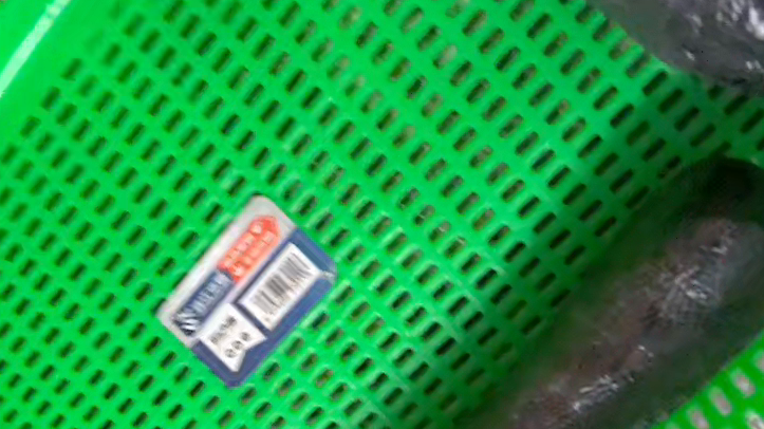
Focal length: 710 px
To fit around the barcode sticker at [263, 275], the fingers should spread 3.6 cm.
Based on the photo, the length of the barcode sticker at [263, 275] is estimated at 5.5 cm.
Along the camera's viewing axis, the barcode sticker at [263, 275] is 22.7 cm out.
